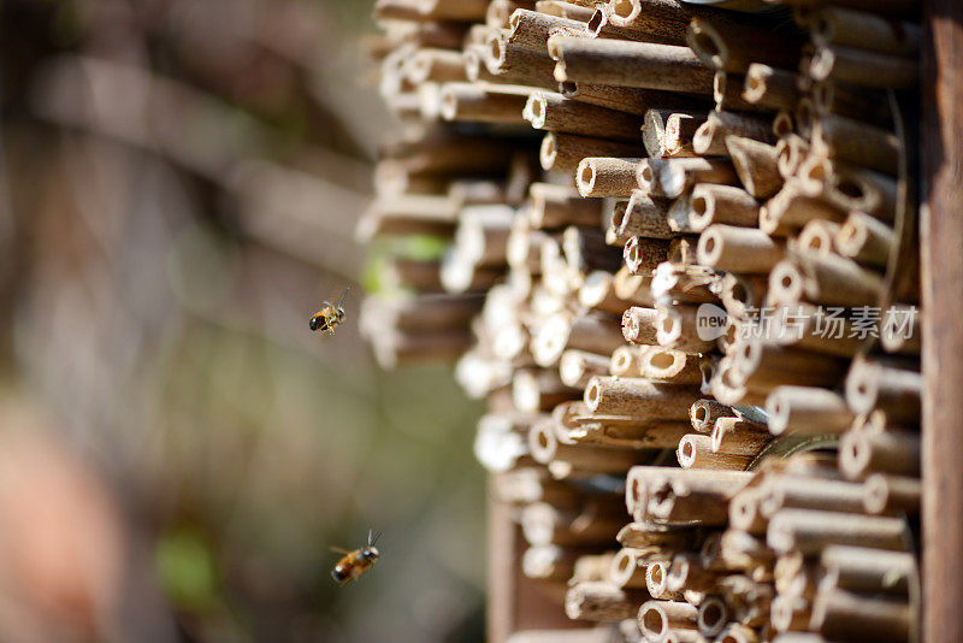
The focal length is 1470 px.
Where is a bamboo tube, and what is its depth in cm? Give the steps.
Position in the image: (630, 64)
Endpoints: (549, 53), (712, 76)
Size in pixels = sqrt((712 - 549)^2 + (76 - 53)^2) = 165 px
Real size: about 3.6 cm
Distance = focal length * real size / size in pixels = 1470 * 3.6 / 165 = 32.1 cm
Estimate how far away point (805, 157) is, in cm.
30.1
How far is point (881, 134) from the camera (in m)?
0.295
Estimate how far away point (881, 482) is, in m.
0.286
